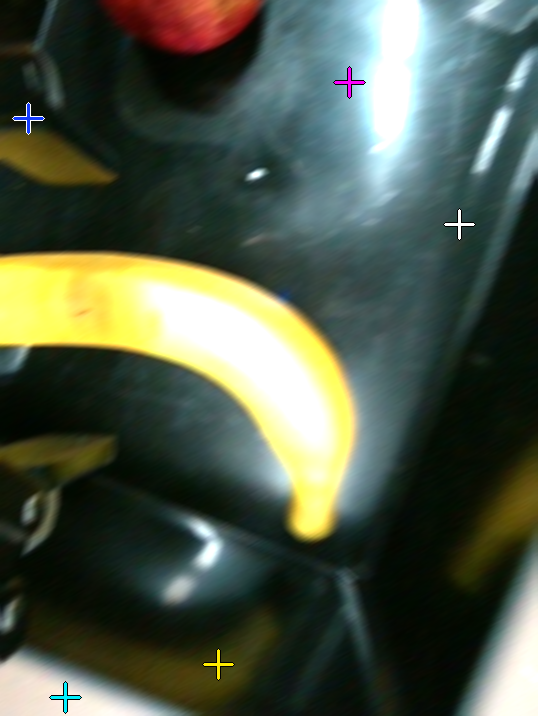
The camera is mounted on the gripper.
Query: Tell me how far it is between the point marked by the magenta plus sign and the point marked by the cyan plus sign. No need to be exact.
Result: 0.30m
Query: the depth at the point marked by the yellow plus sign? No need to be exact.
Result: 0.16m
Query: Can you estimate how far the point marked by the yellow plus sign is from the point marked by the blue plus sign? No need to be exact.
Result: 0.16m
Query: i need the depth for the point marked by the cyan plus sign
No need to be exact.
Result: 0.24m
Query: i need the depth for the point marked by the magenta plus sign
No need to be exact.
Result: 0.21m
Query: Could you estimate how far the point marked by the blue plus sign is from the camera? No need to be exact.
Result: 0.11m
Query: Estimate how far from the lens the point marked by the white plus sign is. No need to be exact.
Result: 0.21m
